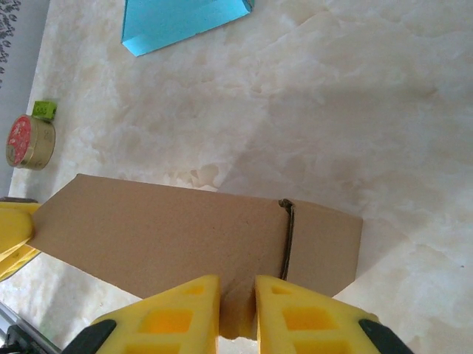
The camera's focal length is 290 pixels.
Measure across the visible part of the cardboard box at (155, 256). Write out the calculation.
True size ~ 21.3 cm
Opposite edges: (31, 241), (353, 280)
Size in pixels = sqrt((353 - 31)**2 + (280 - 241)**2) = 324 px
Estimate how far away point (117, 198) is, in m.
0.153
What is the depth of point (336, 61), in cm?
26.4
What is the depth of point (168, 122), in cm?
37.1
